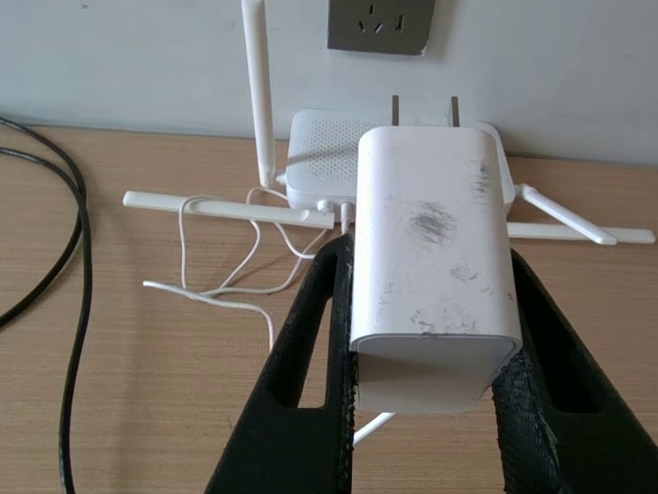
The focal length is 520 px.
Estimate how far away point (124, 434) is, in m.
0.341
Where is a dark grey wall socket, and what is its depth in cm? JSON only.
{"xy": [382, 17], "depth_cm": 43.1}
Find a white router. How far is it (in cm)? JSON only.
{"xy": [322, 163], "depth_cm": 46.4}
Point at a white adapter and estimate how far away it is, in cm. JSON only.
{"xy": [432, 245], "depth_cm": 8.3}
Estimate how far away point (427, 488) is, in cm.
32.5
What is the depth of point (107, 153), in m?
0.498
